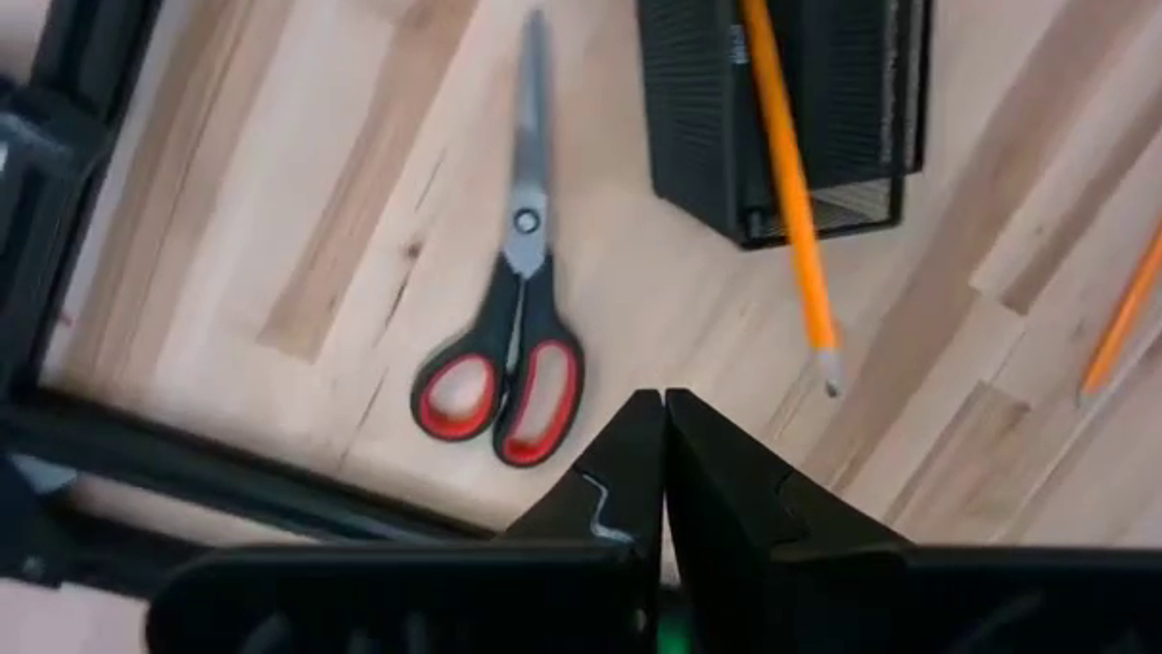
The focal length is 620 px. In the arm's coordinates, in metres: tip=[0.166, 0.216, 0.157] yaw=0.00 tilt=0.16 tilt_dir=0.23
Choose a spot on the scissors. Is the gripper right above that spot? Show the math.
Scissors: pixel (518, 334)
Spot straight below the gripper: (580, 239)
Error right in the picture ≈ -0.029 m
Error up in the picture ≈ -0.041 m
Picture right, in the arm's axes = (cos(yaw), sin(yaw)) = (cos(0.00), sin(0.00)) = (1.000, 0.000)
Picture up, in the arm's axes = (-sin(yaw), cos(yaw)) = (0.000, 1.000)
Move = error right × picture right + error up × picture up = -0.029 × (1.000, 0.000) + (-0.041) × (0.000, 1.000) = (-0.029, -0.041) m
Goal = tip + move = (0.166, 0.216) + (-0.029, -0.041) = (0.137, 0.175) m
Length of the move = √((-0.029)² + (-0.041)²) = 0.050 m
Lined up (within 0.02 m)? 0.050 ≥ 0.02, so no
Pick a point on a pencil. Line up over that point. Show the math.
Pencil: pixel (764, 56)
Spot straight below the gripper: (580, 239)
Error right in the picture ≈ 0.053 m
Error up in the picture ≈ 0.069 m
Picture right, in the arm's axes = (cos(yaw), sin(yaw)) = (cos(0.00), sin(0.00)) = (1.000, 0.000)
Picture up, in the arm's axes = (-sin(yaw), cos(yaw)) = (0.000, 1.000)
Move = error right × picture right + error up × picture up = 0.053 × (1.000, 0.000) + 0.069 × (0.000, 1.000) = (0.053, 0.069) m
Goal = tip + move = (0.166, 0.216) + (0.053, 0.069) = (0.219, 0.285) m
Length of the move = √(0.053² + 0.069²) = 0.087 m
Lined up already (within 0.02 m)? 0.087 ≥ 0.02, so no
